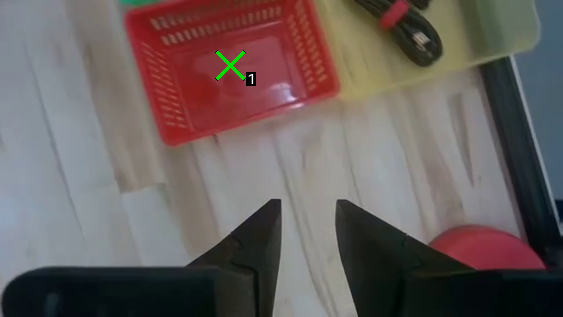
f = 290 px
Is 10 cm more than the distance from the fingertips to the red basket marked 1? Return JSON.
{"answer": false}

